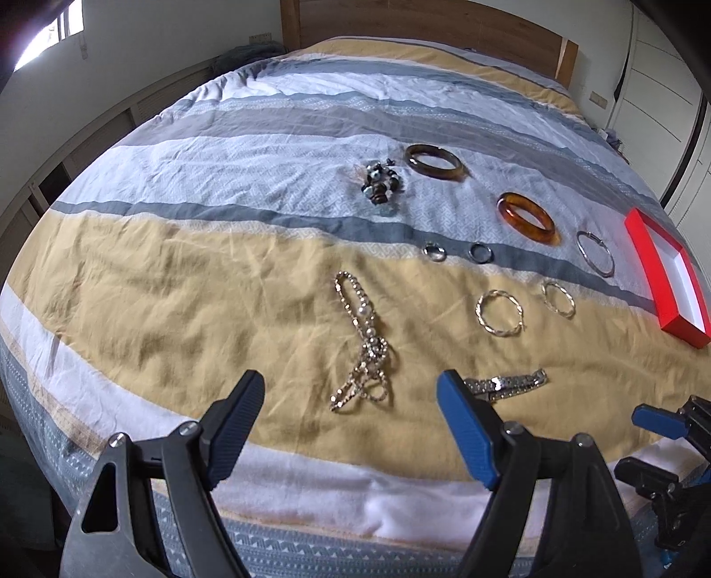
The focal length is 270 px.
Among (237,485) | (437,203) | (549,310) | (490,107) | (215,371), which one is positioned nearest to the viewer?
(237,485)

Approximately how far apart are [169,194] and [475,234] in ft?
1.122

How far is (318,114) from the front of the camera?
0.396 metres

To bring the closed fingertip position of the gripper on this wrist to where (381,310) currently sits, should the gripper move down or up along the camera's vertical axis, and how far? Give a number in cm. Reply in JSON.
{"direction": "up", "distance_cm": 2.7}

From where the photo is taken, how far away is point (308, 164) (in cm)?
28.3

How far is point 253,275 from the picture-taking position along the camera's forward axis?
0.198m

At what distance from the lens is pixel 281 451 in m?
0.136

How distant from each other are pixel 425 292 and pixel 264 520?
0.186 metres

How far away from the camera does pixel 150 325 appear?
0.173 m

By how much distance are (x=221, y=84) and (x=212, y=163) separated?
63.4 centimetres

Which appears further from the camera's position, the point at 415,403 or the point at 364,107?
the point at 364,107

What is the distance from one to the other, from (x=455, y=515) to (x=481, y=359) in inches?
4.06

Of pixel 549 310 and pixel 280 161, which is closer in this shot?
pixel 549 310

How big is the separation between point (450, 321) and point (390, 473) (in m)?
0.107

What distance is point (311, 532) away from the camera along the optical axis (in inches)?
4.36

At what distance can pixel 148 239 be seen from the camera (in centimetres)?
21.6

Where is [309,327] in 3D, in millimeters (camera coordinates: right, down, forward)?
(-27, 18, 176)

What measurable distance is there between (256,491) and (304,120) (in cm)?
48.1

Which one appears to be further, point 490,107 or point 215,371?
point 490,107

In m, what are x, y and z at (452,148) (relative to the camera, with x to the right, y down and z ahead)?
(0.139, -0.208, 0.317)

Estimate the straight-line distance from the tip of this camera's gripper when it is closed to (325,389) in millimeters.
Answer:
33

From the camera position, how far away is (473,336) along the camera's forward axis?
174mm

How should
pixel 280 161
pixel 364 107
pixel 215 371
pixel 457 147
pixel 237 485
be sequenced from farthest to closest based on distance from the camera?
pixel 364 107
pixel 457 147
pixel 280 161
pixel 215 371
pixel 237 485

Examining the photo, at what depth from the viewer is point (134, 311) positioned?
0.178 metres

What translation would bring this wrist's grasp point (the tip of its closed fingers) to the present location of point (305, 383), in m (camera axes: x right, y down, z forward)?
(-0.027, 0.015, 0.026)

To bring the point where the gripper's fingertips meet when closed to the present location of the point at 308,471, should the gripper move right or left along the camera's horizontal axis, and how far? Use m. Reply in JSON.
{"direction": "left", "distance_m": 0.024}

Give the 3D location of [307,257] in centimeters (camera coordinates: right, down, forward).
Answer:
(-3.4, -3.2, 20.7)
